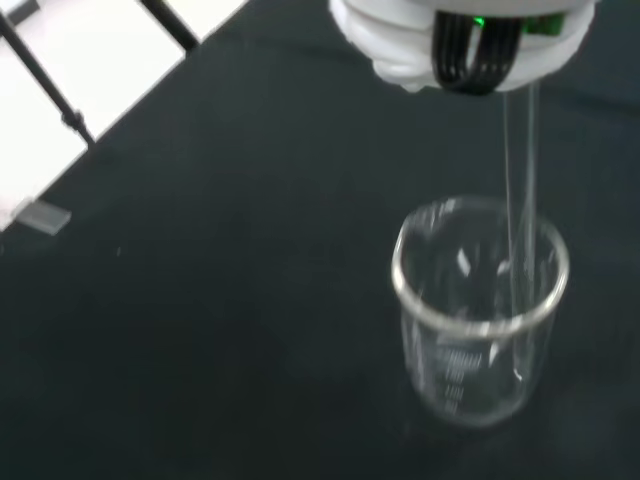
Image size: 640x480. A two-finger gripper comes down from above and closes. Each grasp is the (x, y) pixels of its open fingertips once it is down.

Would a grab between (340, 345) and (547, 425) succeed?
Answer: No

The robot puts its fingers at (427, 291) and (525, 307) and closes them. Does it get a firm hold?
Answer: No

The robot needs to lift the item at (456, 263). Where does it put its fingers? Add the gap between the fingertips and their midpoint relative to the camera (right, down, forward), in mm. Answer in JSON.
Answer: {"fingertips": [[373, 290], [587, 308]], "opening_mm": 89, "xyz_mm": [66, 25, 267]}

